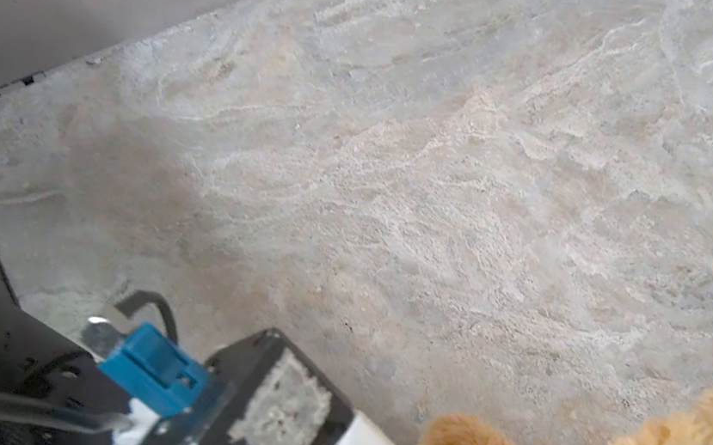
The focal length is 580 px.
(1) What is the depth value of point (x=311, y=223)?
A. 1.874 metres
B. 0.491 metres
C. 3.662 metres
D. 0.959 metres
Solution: B
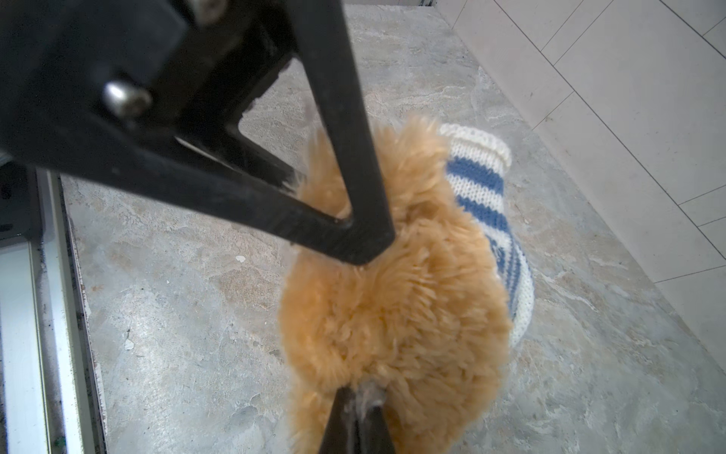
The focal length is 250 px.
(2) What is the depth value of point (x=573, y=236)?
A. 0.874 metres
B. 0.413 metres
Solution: B
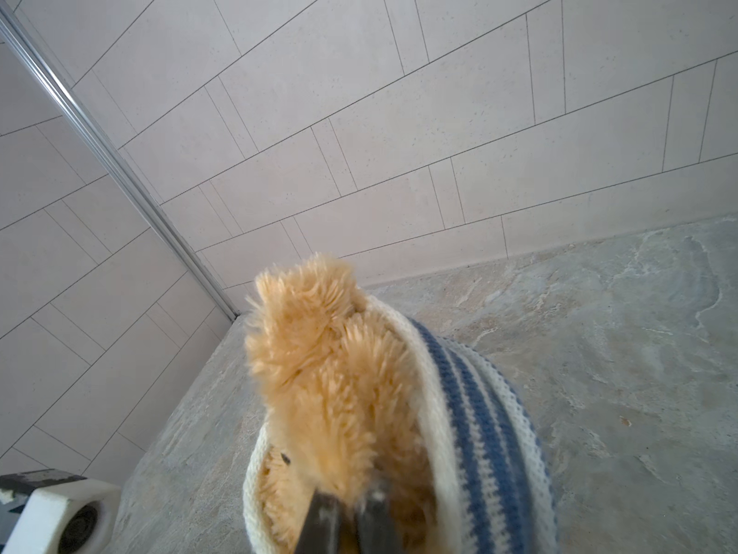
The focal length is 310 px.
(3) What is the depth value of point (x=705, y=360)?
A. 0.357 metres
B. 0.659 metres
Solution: A
